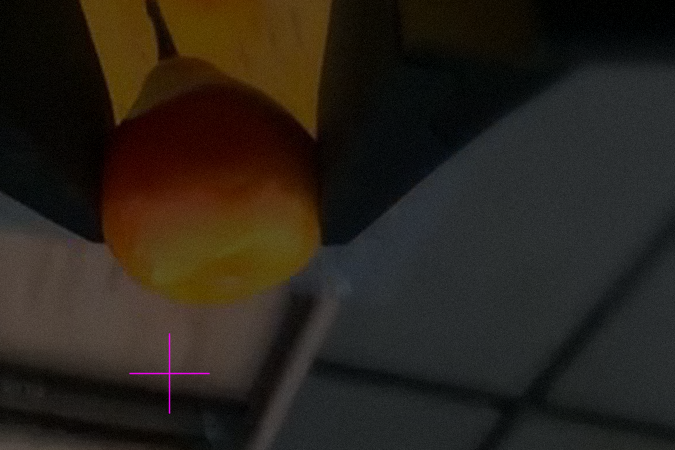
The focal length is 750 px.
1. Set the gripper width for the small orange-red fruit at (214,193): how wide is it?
about 0.026 metres
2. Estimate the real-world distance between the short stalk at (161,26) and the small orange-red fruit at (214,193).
about 0.179 metres
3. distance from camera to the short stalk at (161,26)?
about 0.241 metres
